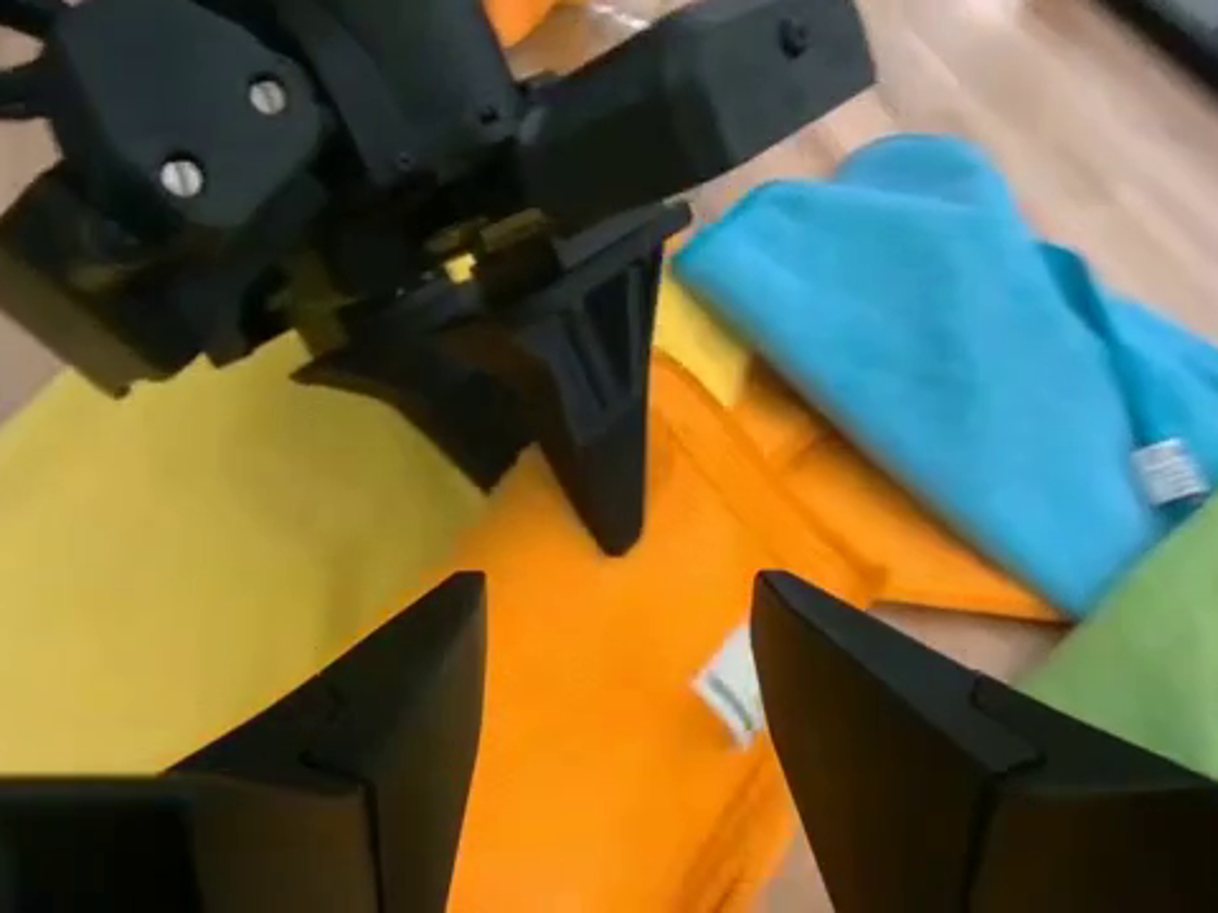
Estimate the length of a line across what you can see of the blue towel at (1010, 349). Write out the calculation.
Actual size ≈ 18.5 cm
Edges: (776, 182), (1205, 489)
Size in pixels = √((1205 − 776)² + (489 − 182)²) = 528 px
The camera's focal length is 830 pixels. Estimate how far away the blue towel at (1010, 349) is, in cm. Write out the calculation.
Depth = focal length × actual size ÷ size in pixels = 830 × 18.5 ÷ 528 = 29.1 cm
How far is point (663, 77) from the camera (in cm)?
11.4
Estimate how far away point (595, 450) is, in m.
0.189
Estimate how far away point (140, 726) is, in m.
0.195
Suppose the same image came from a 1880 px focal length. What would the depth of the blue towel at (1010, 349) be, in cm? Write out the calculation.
Depth = focal length × actual size ÷ size in pixels = 1880 × 18.5 ÷ 528 = 65.9 cm
